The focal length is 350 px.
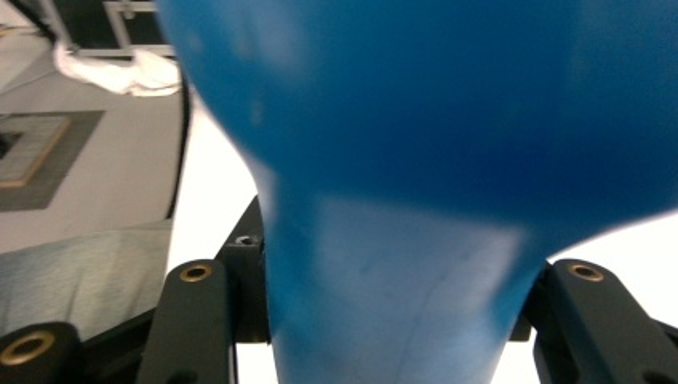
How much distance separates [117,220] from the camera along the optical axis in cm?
117.5

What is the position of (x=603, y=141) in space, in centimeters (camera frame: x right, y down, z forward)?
(3.2, -0.6, 4.1)

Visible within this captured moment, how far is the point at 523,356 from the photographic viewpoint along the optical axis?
20.5 centimetres

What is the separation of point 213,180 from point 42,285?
21.2 centimetres

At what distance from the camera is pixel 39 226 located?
1141 millimetres

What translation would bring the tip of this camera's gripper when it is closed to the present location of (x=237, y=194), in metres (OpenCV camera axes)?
(-0.094, -0.004, 0.181)

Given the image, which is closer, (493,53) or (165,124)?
(493,53)

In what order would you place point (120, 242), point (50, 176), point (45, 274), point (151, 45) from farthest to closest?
point (151, 45) → point (50, 176) → point (120, 242) → point (45, 274)

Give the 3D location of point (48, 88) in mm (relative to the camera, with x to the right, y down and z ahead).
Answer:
(-1501, -532, 1788)

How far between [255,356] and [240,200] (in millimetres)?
130

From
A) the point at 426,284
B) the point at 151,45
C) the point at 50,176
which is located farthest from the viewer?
the point at 151,45

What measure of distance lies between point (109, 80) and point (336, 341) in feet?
7.27

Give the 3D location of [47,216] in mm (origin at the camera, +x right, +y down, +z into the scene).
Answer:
(-990, 86, 1172)

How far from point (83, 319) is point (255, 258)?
0.37 m

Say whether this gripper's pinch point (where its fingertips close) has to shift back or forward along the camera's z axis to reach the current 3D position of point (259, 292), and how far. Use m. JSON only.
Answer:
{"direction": "back", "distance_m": 0.032}

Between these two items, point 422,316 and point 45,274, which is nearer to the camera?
point 422,316

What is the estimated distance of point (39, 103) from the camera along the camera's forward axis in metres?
1.68

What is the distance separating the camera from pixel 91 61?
1915 mm

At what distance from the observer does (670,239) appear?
283 millimetres

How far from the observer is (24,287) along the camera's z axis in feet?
1.10

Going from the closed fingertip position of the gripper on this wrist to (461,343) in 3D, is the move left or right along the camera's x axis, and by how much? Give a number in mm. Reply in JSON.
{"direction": "right", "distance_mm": 17}

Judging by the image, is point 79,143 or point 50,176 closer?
point 50,176

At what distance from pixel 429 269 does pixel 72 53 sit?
253.5 centimetres

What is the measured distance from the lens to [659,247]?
0.28m

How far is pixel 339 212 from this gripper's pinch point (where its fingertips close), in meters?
0.06

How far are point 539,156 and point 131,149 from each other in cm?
167.8

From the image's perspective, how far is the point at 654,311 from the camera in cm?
23.5
